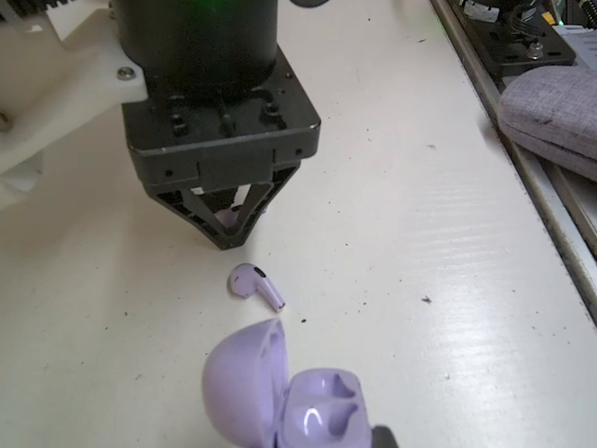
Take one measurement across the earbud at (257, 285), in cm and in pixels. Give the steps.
Real span ≈ 2.9 cm
Endpoints: (231, 273), (281, 297)
Span in pixels = √((281 - 231)² + (297 - 273)²) = 55 px
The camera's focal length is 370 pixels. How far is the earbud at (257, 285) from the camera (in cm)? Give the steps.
Depth = focal length × real span / span in pixels = 370 × 2.9 / 55 = 19.5 cm
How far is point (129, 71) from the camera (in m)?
0.124
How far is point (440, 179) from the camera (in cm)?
24.5
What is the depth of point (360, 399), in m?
0.086
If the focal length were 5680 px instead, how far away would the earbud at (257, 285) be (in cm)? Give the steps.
Depth = focal length × real span / span in pixels = 5680 × 2.9 / 55 = 299.5 cm
